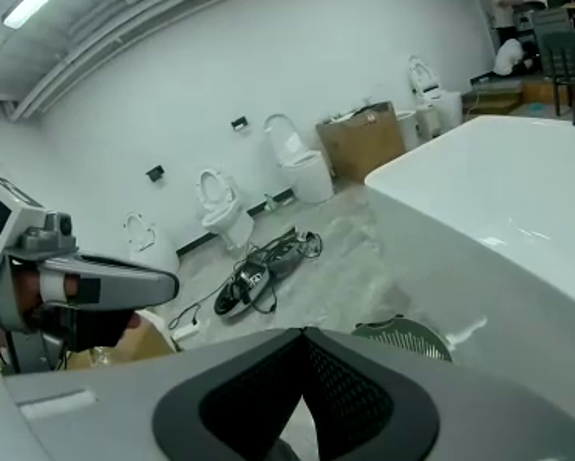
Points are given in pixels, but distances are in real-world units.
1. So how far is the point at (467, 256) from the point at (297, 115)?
roughly 8.3 ft
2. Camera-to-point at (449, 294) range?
roughly 1.8 ft
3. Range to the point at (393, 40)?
roughly 7.4 ft
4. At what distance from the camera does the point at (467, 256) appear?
roughly 1.3 ft
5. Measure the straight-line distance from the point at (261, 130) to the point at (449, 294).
roughly 8.1 ft
